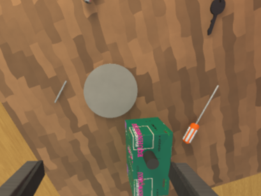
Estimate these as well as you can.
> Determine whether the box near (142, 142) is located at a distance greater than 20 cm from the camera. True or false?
True
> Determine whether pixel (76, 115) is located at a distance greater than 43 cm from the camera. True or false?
False
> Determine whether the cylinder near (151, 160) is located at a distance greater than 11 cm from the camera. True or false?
True
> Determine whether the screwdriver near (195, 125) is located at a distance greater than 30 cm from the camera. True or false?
True
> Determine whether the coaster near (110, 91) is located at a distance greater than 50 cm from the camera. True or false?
False
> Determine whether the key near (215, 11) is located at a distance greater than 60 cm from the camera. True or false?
False
